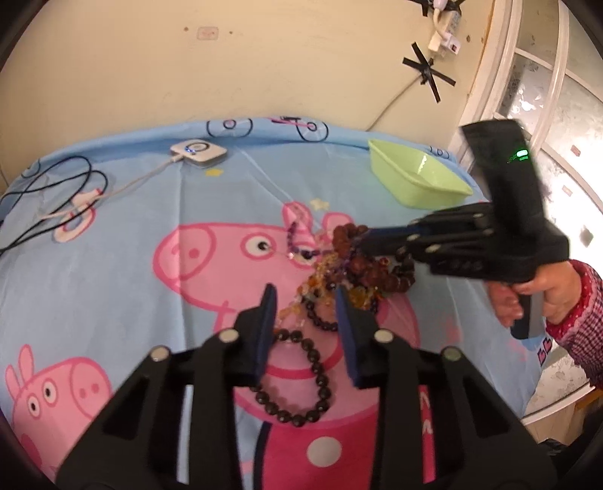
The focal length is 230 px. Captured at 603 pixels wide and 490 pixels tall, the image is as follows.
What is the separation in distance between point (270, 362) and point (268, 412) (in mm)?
37

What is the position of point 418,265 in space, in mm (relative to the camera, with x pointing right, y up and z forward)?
(134, -29, 246)

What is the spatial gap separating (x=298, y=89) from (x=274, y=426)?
0.488 m

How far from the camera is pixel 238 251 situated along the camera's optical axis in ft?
0.694

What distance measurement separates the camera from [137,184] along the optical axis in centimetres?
25.2

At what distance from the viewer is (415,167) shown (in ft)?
1.467

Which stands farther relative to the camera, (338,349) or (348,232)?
(348,232)

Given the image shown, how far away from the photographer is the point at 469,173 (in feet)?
2.150

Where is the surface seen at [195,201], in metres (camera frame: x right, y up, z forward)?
(-0.127, 0.046, 0.250)

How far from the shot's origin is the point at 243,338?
3.11 inches

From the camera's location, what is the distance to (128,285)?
15.5cm

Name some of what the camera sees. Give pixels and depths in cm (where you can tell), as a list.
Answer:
- black bead bracelet (302, 381)
- blue cartoon-pig cloth (124, 211): 21.2 cm
- pale green tray (415, 176)
- red patterned sleeve (577, 320)

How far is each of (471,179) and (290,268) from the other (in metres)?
0.655

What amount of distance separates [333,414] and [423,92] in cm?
68.0

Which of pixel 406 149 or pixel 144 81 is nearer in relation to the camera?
pixel 144 81

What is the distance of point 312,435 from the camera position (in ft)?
0.364

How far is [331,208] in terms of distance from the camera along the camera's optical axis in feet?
0.951

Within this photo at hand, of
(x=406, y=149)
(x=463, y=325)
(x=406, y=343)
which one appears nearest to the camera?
(x=406, y=343)
